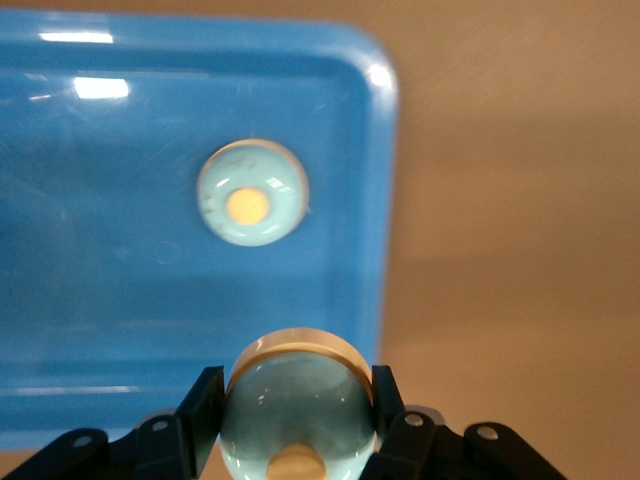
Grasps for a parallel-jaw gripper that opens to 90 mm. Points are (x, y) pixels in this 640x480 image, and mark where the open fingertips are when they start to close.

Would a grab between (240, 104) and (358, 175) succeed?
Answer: No

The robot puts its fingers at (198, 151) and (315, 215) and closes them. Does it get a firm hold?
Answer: Yes

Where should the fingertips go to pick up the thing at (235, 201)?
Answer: [[189, 157], [317, 221]]

